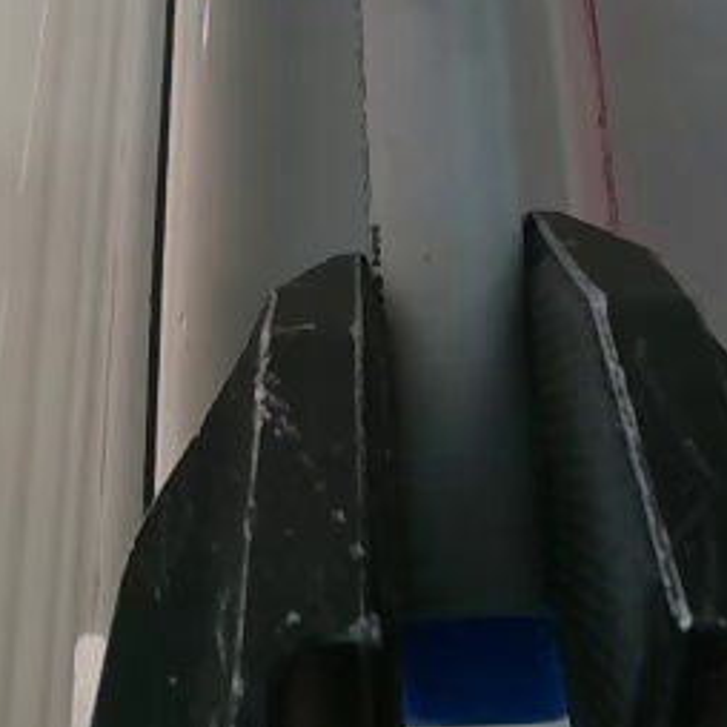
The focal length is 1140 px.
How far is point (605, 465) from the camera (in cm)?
6.9
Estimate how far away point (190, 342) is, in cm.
11.9
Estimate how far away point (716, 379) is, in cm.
7.0
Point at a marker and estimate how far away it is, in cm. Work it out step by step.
Pixel: (436, 32)
Edge pixels: (367, 131), (509, 121)
Apparent size = √((509 − 367)² + (131 − 121)²) = 142 px
Real size ≈ 1.2 cm
Distance from the camera = focal length × real size ÷ apparent size = 1140 × 1.2 ÷ 142 = 9.6 cm
